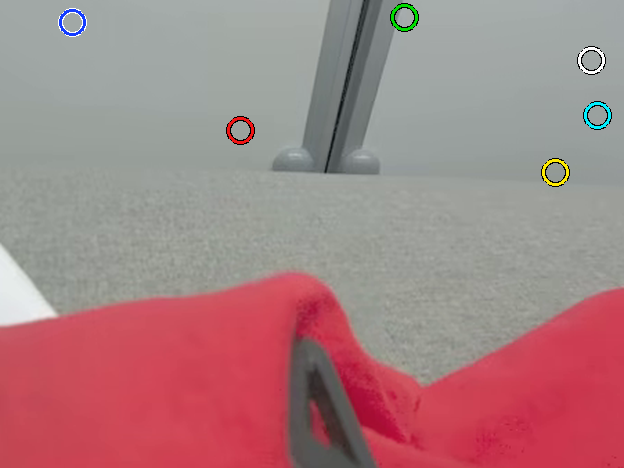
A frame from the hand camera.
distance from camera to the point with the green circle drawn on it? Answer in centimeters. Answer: Around 60.8 centimetres
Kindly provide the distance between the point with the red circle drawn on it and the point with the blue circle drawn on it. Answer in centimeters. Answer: Around 16.2 centimetres
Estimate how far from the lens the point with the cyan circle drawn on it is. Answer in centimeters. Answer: Around 71.4 centimetres
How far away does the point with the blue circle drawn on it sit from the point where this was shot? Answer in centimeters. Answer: Around 53.7 centimetres
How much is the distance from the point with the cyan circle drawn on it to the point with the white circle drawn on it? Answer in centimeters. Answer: Around 6.4 centimetres
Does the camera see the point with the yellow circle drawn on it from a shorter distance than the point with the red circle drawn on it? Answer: No
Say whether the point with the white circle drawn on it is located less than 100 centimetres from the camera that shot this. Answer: Yes
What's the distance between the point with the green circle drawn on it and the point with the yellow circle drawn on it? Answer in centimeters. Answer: Around 25.4 centimetres
